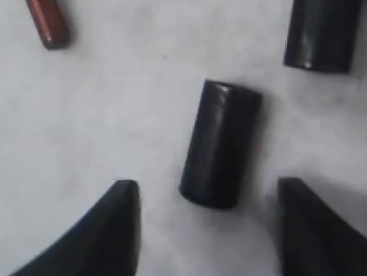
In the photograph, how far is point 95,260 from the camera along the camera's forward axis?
0.269 feet

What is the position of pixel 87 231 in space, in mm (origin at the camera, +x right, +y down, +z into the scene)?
(-19, 19, 91)

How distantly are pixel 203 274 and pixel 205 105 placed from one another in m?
0.06

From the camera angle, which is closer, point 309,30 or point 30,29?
point 309,30

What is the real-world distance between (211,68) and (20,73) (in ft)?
0.24

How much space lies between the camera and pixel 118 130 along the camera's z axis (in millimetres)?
146

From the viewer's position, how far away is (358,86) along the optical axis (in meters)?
0.12

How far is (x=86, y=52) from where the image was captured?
147mm

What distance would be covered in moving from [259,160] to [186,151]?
0.02 metres

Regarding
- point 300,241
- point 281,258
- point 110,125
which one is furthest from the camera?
point 110,125

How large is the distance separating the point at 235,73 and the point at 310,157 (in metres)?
0.03

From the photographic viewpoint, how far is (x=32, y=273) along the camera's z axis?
7.8cm

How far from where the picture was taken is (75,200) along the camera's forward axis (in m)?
0.15

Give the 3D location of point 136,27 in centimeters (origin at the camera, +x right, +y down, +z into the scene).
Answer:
(-1.5, -3.6, 14.0)

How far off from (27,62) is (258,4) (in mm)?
85

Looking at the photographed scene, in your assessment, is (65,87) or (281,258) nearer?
(281,258)

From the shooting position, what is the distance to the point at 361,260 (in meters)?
0.08

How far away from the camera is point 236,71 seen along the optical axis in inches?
5.10

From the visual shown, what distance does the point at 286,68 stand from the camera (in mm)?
124

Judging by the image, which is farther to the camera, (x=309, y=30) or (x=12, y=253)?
(x=12, y=253)

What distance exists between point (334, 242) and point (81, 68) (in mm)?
101

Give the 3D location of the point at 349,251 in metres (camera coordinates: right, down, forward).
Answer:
(0.031, 0.021, 0.082)

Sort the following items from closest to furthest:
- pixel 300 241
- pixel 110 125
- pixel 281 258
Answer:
1. pixel 300 241
2. pixel 281 258
3. pixel 110 125
